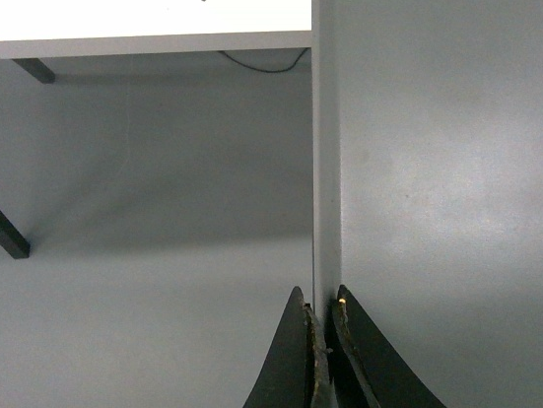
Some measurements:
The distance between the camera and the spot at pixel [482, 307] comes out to 4 inches.
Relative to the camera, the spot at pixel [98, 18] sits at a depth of 13 inches.
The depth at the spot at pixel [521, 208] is 4 inches.
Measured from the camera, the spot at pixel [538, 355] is 4 inches away.
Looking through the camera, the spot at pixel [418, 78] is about 5 inches away.
